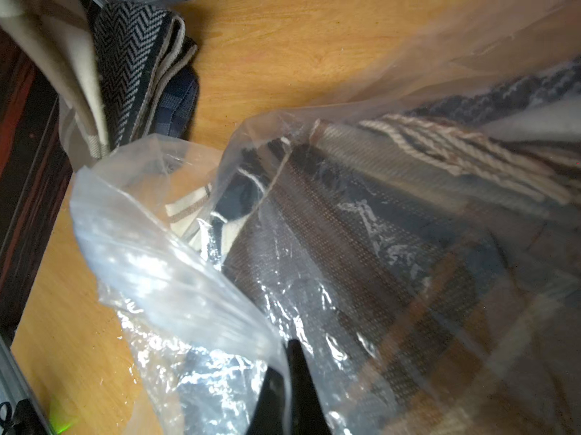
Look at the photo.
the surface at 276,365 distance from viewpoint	7.9cm
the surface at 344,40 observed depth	26.9cm
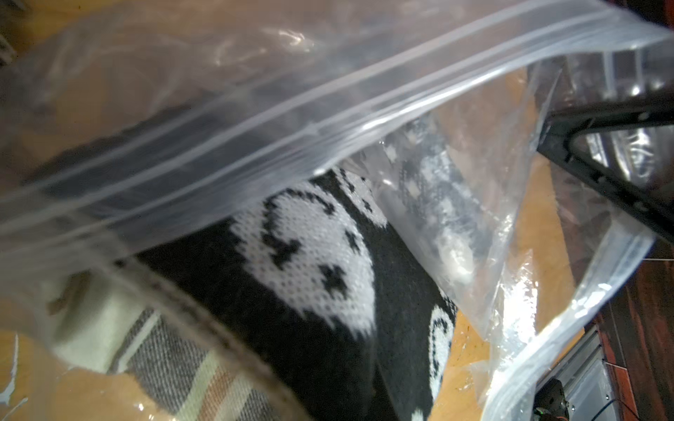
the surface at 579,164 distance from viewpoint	9.8cm
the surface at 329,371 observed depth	5.5cm
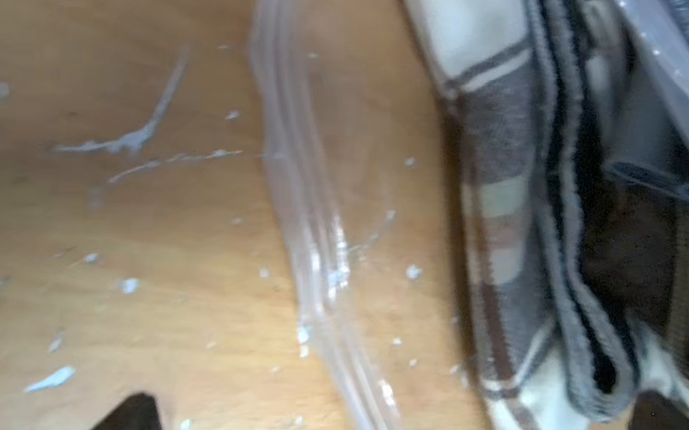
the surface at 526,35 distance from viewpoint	23.3cm
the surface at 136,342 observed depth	18.0cm
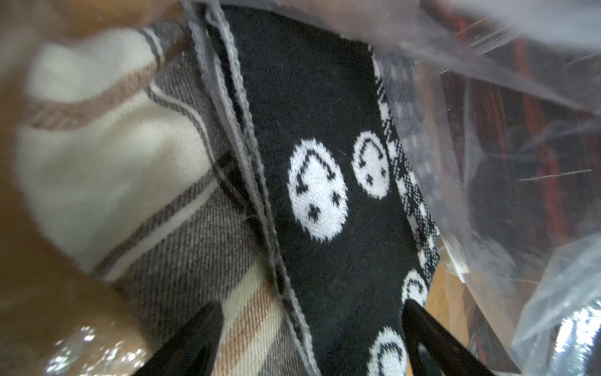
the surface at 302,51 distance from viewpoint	14.1cm
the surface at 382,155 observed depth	21.1cm
